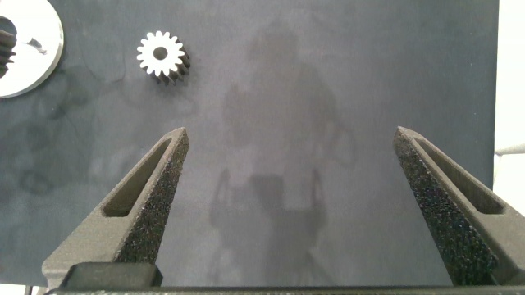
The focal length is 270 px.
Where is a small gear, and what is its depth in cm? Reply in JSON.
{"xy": [162, 56], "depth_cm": 29.5}
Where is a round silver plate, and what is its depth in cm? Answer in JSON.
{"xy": [31, 15], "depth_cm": 30.0}
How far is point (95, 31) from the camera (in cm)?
31.2
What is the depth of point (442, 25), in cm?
33.5
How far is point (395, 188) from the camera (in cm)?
31.6
